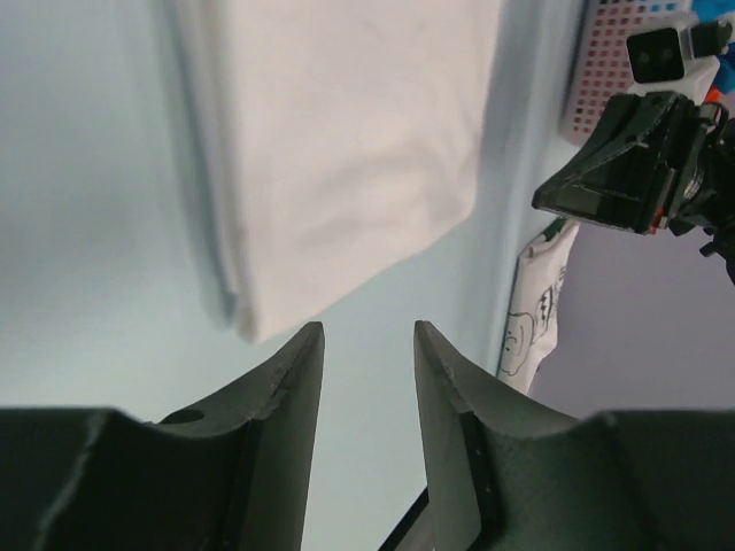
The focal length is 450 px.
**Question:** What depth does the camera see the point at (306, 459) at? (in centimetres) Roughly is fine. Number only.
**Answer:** 11

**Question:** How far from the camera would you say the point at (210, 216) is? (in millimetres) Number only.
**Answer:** 171

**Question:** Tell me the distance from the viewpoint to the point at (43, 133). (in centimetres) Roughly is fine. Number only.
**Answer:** 12

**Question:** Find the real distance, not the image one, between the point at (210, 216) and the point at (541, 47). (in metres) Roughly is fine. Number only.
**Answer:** 0.40

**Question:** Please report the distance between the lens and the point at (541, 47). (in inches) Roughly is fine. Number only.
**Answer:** 17

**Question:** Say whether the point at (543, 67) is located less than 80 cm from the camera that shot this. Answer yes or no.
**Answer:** yes

